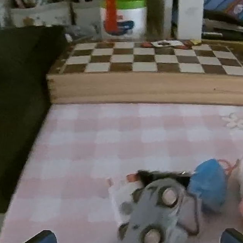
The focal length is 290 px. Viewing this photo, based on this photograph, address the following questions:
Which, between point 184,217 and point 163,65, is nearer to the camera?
point 184,217

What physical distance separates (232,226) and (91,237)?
0.391 ft

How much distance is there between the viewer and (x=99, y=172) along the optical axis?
28.0 cm

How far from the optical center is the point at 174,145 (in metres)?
0.310

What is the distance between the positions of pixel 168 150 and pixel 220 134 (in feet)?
0.235

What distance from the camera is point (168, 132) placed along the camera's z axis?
33.1 cm

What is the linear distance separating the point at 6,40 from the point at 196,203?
0.431 metres

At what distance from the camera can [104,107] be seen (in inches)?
14.98

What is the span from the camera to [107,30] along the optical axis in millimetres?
506

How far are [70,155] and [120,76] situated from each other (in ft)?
0.413

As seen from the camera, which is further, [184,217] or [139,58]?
[139,58]

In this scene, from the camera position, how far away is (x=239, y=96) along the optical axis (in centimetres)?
37.1

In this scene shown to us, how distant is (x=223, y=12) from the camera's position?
20.59 inches

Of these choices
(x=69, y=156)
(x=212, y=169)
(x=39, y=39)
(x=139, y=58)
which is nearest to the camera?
(x=212, y=169)

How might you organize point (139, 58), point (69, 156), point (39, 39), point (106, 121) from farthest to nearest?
point (39, 39) → point (139, 58) → point (106, 121) → point (69, 156)

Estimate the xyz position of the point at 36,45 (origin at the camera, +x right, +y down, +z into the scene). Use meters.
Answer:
(-0.137, -0.124, 0.439)

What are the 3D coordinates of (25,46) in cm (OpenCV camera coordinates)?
(-15.5, -12.4, 43.8)

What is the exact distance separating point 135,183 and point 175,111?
0.153 m

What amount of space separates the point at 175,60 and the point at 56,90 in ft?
0.555

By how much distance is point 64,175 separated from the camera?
27.9cm

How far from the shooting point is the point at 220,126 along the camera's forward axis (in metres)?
0.340

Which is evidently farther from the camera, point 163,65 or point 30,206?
point 163,65

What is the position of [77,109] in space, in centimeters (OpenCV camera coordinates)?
(-5.8, -1.7, 38.0)
